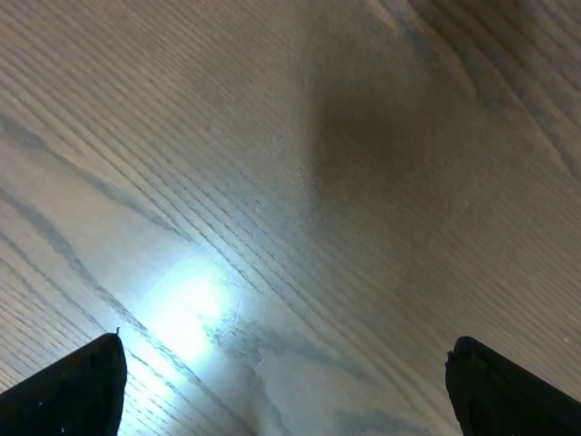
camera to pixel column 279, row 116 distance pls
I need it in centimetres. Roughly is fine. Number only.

25

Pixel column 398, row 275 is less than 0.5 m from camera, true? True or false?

true

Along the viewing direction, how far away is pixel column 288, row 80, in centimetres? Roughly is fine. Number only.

24

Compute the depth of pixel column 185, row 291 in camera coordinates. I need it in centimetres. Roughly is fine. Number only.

26

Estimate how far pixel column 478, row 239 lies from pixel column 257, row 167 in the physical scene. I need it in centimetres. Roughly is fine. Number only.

15

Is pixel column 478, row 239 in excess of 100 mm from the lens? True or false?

true

